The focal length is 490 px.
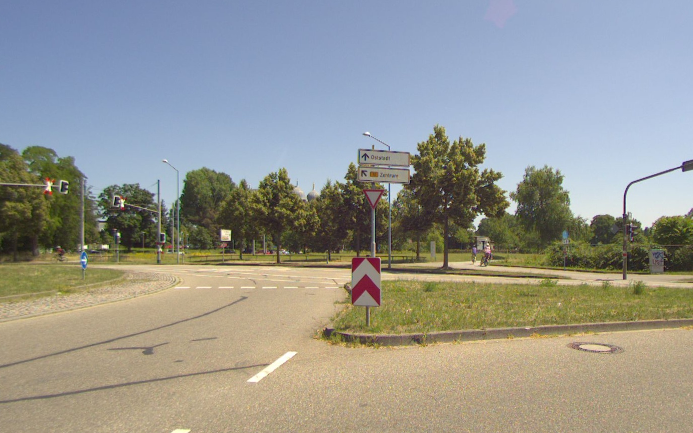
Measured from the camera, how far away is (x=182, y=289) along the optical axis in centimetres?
1516

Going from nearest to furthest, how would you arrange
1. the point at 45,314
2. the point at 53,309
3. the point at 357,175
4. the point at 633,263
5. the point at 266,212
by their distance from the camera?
the point at 45,314, the point at 53,309, the point at 357,175, the point at 633,263, the point at 266,212

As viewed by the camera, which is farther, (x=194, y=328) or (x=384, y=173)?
(x=384, y=173)

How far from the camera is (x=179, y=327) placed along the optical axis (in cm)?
845

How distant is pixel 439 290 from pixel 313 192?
45.0 metres

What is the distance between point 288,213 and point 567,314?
42.1 m

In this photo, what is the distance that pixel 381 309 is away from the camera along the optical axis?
9055mm

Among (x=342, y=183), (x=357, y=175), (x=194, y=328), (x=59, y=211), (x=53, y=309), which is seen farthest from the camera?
(x=59, y=211)

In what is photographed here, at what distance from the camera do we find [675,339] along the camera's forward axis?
7489 millimetres

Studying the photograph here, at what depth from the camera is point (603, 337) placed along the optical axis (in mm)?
7591

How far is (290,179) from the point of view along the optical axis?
51557 mm

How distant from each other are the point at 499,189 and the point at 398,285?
83.9 feet

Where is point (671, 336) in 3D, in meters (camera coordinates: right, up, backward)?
(5.33, -1.88, -7.73)

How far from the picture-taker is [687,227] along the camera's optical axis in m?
33.3

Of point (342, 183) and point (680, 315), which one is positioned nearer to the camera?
point (680, 315)

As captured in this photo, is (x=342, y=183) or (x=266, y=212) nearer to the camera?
(x=342, y=183)

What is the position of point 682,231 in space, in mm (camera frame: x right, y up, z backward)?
(24331, -1025, -34423)

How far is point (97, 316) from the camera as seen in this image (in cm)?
954

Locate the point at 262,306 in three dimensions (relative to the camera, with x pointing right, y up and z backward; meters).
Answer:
(-1.93, -2.00, -11.45)

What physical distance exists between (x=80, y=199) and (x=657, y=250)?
2905 inches

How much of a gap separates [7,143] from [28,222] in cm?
1308

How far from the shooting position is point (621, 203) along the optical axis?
2783cm

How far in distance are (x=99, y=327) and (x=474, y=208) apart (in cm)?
2872
